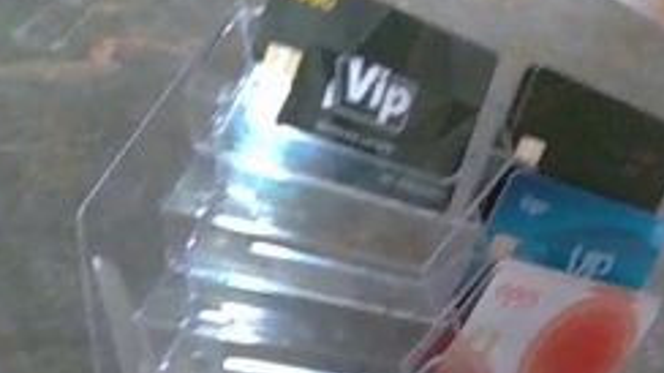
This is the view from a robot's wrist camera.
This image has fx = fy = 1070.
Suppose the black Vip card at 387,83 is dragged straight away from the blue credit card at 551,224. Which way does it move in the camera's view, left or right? left
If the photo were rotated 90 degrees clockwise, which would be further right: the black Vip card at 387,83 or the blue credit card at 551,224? the black Vip card
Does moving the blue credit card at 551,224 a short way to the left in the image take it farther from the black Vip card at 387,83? no
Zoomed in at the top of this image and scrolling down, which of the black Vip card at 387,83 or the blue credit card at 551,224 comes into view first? the black Vip card
